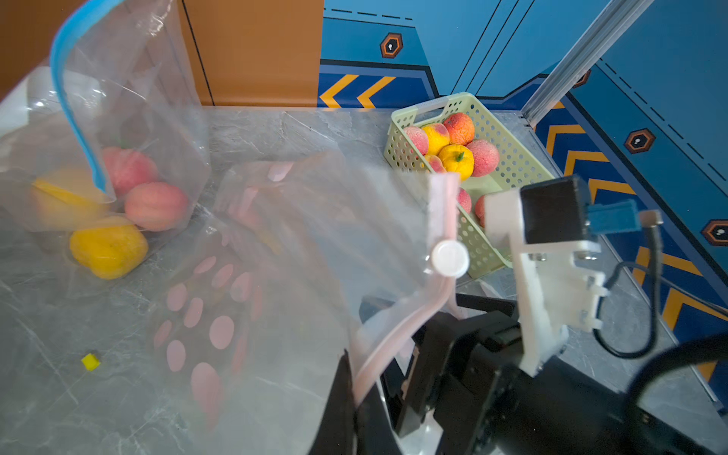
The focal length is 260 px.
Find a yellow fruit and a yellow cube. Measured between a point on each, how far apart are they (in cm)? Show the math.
Yellow fruit: at (456, 157), depth ~ 45.3 cm
Yellow cube: at (89, 361), depth ~ 27.0 cm
Gap in the image plane ~ 52.3 cm
Depth gap = 45.3 - 27.0 = 18.3 cm
Straight-line distance = sqrt(gap in the image plane**2 + depth gap**2) = sqrt(52.3**2 + 18.3**2) = 55.4 cm
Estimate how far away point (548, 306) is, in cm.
13.2
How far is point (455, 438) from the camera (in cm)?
12.2
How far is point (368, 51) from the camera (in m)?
0.484
